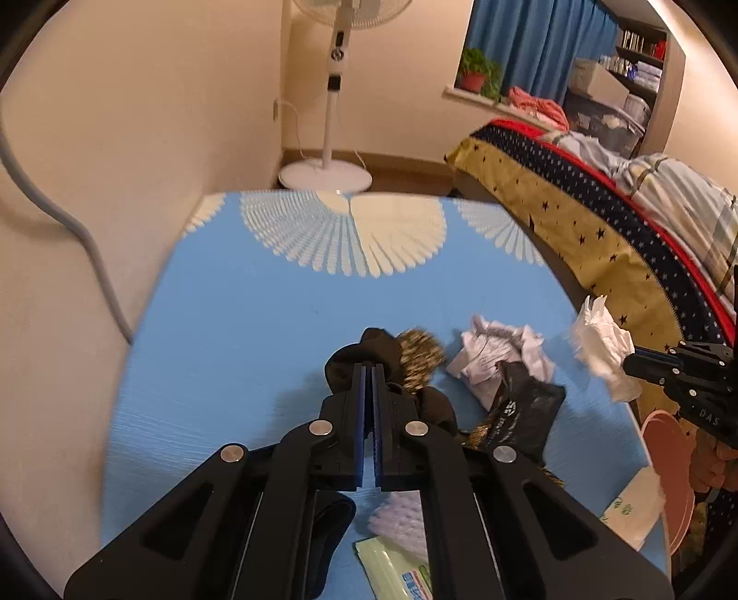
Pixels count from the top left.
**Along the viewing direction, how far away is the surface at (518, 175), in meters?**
0.663

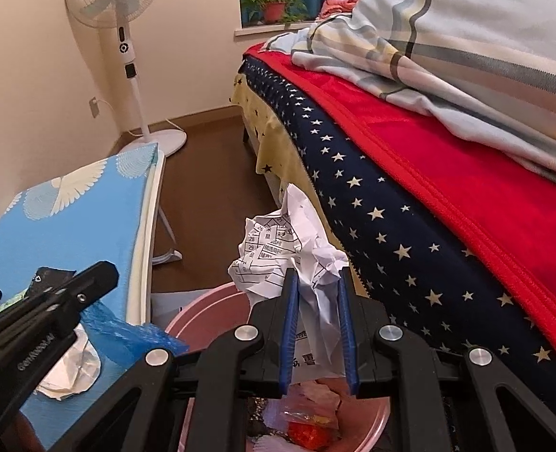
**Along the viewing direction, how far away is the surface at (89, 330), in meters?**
0.150

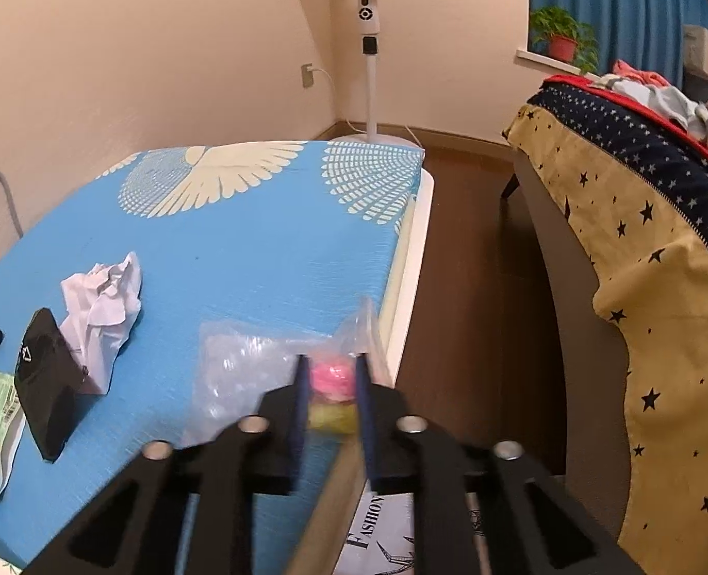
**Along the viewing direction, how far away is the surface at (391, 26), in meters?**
0.902

